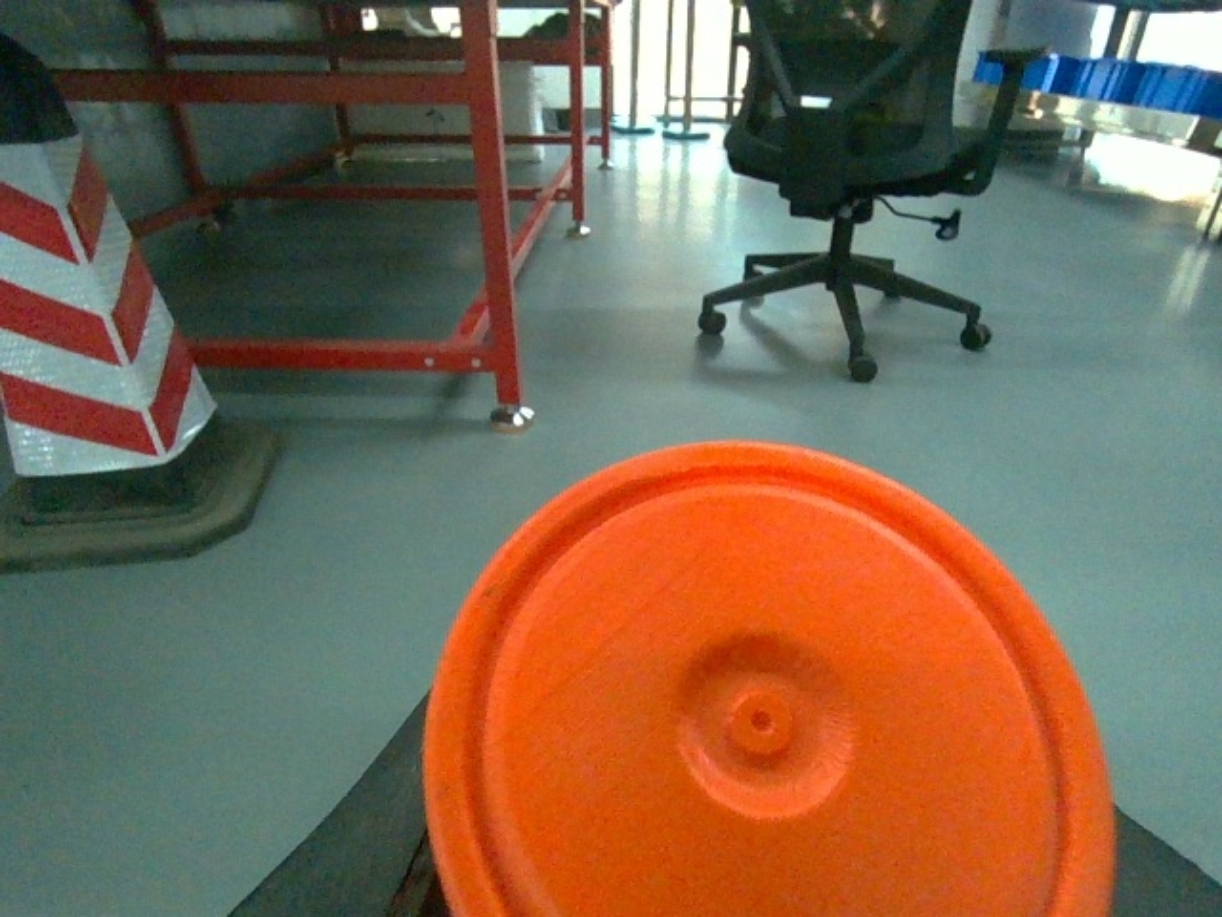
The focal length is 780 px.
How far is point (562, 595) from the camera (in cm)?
6.6
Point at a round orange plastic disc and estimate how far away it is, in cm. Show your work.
Position in the image: (745, 686)
Edges: (436, 680), (1077, 680)
Apparent size = 1077 - 436 = 641 px
Real size: about 5.3 cm
Distance from the camera = focal length * real size / apparent size = 780 * 5.3 / 641 = 6.4 cm
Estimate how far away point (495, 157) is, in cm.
115.0
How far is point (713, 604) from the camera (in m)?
0.07
